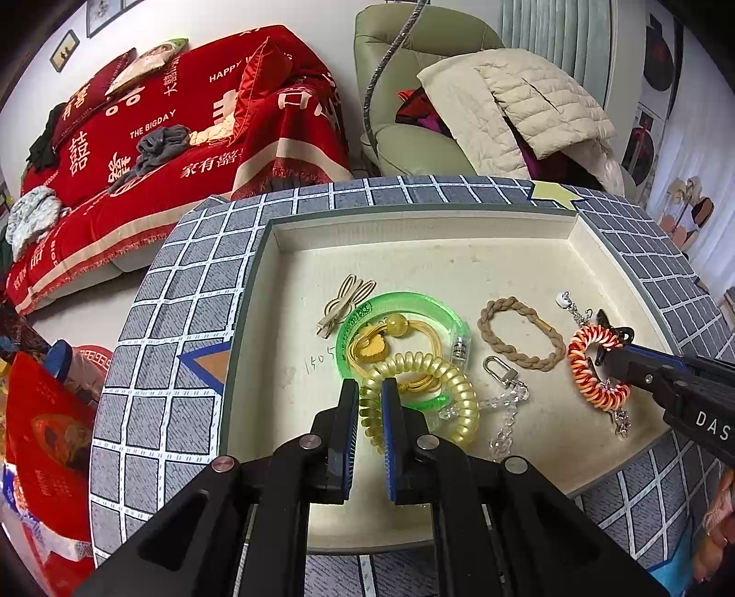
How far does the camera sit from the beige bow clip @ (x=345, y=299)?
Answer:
Approximately 0.190 m.
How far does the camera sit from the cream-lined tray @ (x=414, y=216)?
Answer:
Approximately 0.217 m.
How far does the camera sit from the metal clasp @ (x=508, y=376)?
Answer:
Approximately 0.151 m.
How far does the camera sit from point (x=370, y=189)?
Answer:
Approximately 0.292 m.
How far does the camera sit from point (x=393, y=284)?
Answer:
Approximately 0.201 m.
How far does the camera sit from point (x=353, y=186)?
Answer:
Approximately 0.297 m.
